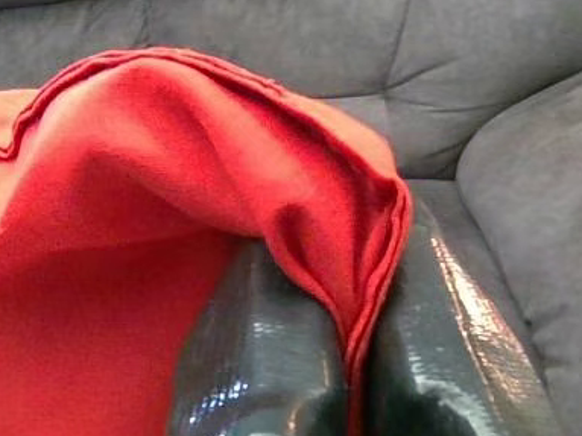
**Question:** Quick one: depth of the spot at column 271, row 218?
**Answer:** 2.4 in.

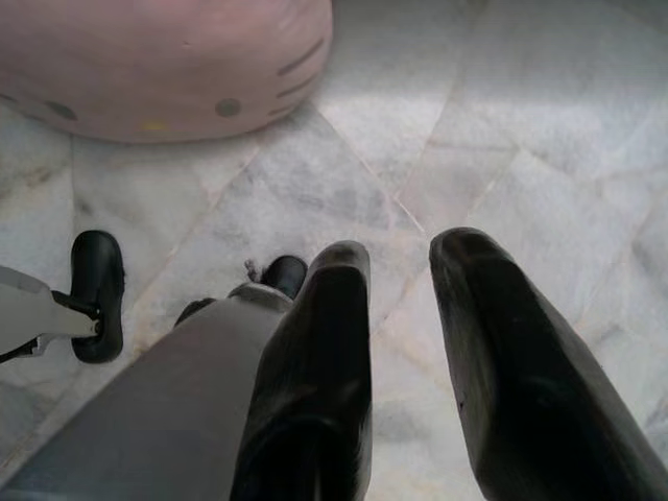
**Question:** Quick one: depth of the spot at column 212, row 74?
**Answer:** 17.3 in.

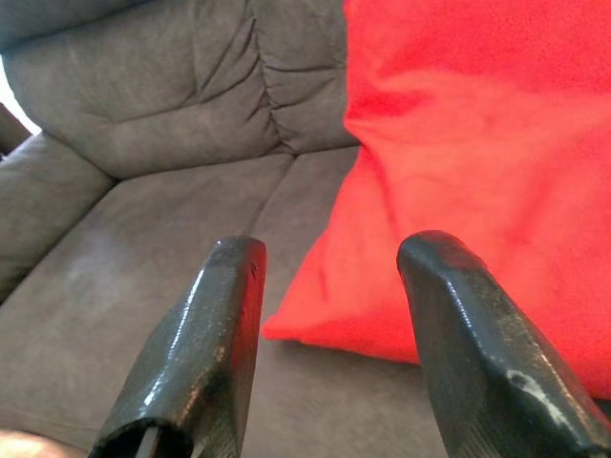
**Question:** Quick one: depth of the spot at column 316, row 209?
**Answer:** 21.4 in.

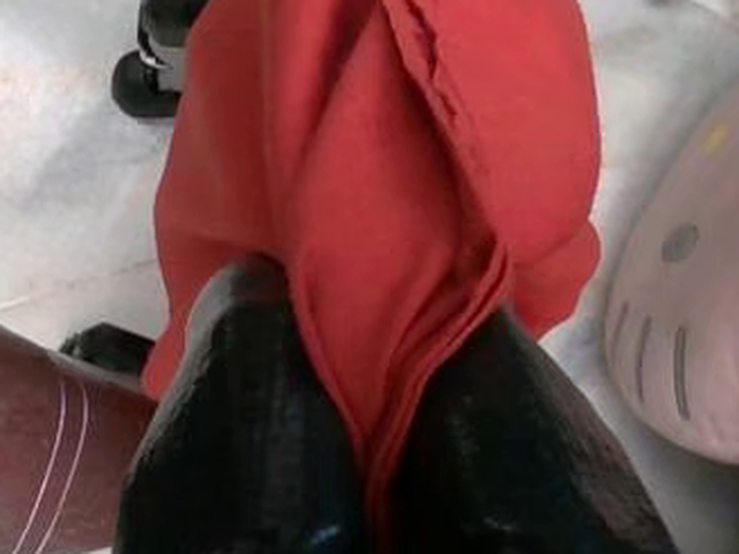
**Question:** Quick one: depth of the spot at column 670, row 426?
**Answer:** 29.6 in.

